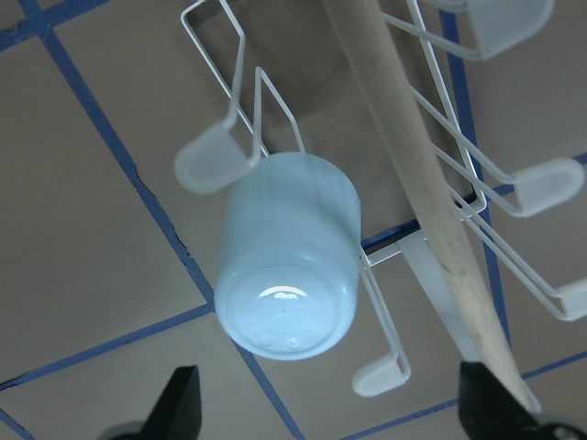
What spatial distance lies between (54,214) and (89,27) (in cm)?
13.6

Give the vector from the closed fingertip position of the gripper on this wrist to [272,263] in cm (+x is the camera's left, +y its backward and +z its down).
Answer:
(2.0, -0.2, -4.1)

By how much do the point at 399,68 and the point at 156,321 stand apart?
317mm

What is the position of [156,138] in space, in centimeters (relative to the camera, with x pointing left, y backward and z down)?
(9.6, -29.5, -5.6)

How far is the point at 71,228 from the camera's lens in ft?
1.05

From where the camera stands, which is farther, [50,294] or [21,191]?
[50,294]

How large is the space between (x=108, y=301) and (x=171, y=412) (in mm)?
268

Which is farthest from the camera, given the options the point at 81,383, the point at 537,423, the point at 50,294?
the point at 81,383

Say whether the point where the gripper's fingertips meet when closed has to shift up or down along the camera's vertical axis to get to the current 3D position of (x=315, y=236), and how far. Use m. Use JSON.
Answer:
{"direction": "up", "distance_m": 0.051}

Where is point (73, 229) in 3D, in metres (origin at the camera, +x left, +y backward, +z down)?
(0.166, -0.320, 0.007)

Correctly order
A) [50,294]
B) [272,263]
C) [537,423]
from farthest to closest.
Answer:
[50,294] > [272,263] > [537,423]

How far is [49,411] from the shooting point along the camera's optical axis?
0.41m

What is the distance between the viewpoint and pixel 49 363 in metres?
0.38

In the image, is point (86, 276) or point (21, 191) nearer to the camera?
point (21, 191)

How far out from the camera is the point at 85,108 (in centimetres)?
28.1

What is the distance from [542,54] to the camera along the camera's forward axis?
0.30 m

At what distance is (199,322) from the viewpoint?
375 mm

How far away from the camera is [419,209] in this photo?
145mm

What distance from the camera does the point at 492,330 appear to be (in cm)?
17.0

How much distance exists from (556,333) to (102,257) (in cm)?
43.5

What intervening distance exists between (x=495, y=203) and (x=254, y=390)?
0.932 ft

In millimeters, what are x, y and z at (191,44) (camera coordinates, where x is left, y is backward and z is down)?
(66, -269, -111)

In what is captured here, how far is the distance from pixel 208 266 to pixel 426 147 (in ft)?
0.82

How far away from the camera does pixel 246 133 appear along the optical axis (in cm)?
29.9

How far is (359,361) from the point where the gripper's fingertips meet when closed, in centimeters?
27.6

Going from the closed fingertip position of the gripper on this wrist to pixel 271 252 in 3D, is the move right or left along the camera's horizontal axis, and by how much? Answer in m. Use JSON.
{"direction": "left", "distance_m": 0.021}
